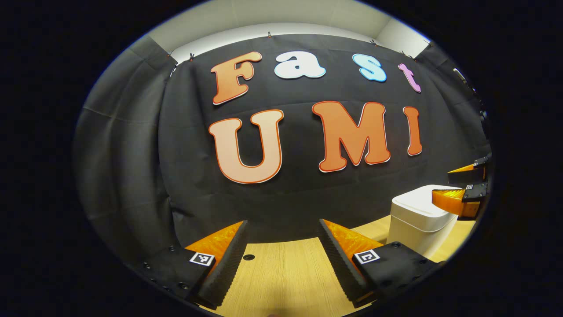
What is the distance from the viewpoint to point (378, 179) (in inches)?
21.02

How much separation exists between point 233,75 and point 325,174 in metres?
0.630

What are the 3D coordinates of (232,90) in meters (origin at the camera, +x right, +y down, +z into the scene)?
(-0.203, -0.340, 0.496)

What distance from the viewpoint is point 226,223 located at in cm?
53.4

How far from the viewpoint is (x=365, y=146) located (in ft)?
1.687

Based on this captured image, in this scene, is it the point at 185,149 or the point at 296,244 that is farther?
the point at 296,244

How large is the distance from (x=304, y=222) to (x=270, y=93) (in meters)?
0.620

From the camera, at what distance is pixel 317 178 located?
52.8cm

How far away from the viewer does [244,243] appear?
11.3cm

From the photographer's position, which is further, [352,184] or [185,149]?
[352,184]

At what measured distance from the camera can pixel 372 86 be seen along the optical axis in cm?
48.0

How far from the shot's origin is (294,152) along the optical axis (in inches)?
20.23

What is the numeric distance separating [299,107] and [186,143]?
463 mm

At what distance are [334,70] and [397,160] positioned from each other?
0.576 metres

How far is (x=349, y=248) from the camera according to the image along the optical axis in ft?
0.244

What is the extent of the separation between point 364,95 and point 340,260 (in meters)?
0.679

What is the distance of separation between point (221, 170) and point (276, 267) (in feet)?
1.625

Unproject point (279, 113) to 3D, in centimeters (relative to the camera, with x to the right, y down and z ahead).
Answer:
(-0.9, -20.1, 49.5)

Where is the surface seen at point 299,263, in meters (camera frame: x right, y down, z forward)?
(0.072, 0.460, 0.421)

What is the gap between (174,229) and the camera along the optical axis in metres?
0.355
